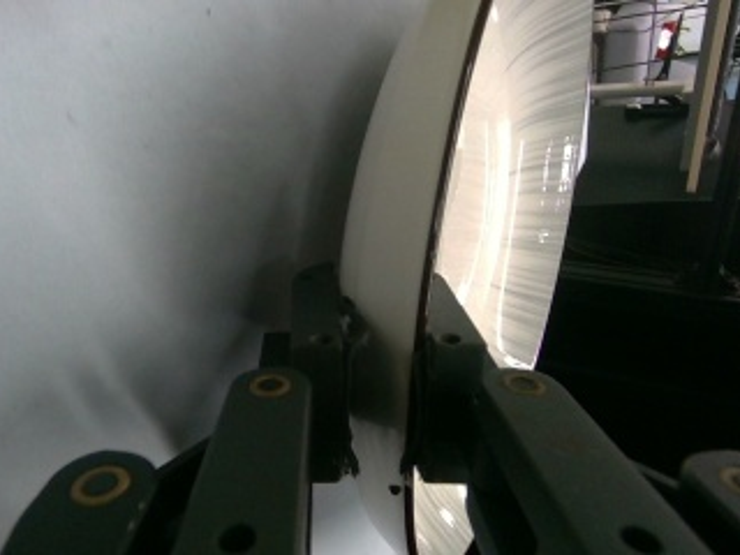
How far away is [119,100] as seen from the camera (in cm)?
7.4

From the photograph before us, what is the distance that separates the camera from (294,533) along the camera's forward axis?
1.86 inches

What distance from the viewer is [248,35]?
0.316ft

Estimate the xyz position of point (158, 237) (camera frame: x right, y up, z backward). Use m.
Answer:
(-0.037, 0.007, -0.086)

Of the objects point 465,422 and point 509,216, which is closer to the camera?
point 465,422

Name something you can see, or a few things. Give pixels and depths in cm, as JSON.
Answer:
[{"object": "plate", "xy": [410, 243], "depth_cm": 7.8}]

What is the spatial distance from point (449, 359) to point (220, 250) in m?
0.05

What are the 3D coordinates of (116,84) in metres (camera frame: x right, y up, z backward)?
(-0.039, 0.030, -0.074)

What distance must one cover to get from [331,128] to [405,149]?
5.6 centimetres

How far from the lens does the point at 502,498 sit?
6.8cm

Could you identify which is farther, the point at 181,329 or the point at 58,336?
the point at 181,329

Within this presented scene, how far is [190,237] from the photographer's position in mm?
93

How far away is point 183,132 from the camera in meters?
0.09

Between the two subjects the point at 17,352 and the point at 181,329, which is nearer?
the point at 17,352

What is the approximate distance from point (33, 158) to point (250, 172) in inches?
1.77

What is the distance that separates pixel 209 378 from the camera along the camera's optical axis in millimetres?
93

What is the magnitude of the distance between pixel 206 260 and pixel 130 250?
0.02m

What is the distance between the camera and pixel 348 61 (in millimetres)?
131
